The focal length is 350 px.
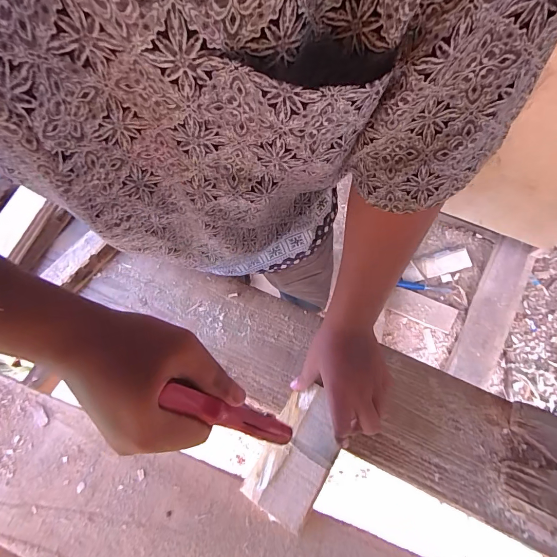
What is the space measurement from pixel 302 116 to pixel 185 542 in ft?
1.642

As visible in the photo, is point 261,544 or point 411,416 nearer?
point 261,544

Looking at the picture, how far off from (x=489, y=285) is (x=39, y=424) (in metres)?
1.318

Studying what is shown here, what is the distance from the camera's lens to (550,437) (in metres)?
0.457

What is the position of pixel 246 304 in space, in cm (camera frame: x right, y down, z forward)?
(-5.0, 4.2, 54.9)

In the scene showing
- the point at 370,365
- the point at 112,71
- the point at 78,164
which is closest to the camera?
the point at 112,71

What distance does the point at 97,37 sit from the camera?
0.154 meters

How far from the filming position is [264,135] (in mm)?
193

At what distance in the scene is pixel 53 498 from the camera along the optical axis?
0.455 metres

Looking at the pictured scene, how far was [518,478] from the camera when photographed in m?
0.434

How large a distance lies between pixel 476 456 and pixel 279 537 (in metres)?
0.276

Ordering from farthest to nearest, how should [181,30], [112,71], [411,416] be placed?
[411,416]
[112,71]
[181,30]

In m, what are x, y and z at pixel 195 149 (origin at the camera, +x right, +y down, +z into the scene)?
(-0.049, -0.077, 0.207)

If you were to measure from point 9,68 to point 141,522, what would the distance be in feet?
1.635

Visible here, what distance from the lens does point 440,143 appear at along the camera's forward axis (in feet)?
0.760

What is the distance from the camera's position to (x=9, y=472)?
1.530 feet

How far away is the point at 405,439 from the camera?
1.545 feet

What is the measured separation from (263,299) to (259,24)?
1.405 feet

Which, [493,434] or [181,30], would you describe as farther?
[493,434]

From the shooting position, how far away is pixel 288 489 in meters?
0.438

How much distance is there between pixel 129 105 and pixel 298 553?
1.661 ft

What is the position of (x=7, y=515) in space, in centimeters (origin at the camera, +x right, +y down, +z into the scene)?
(-34.7, 30.4, 45.0)

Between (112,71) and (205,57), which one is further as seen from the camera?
(112,71)
